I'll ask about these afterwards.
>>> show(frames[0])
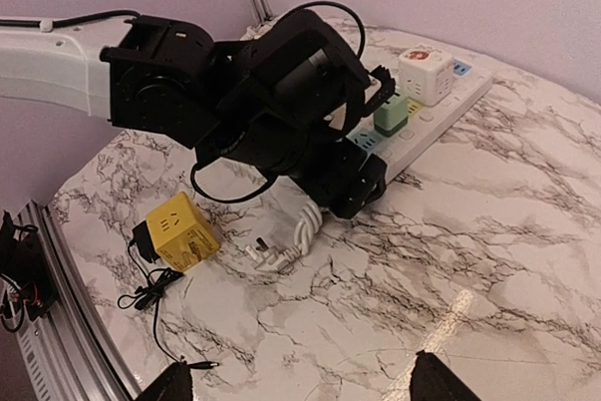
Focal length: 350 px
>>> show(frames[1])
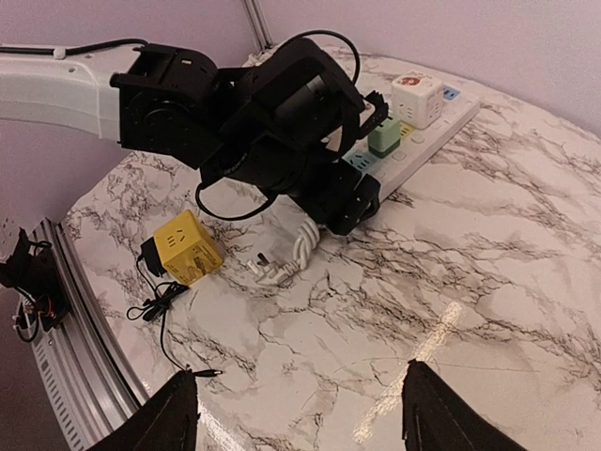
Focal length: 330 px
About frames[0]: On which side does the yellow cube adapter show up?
left
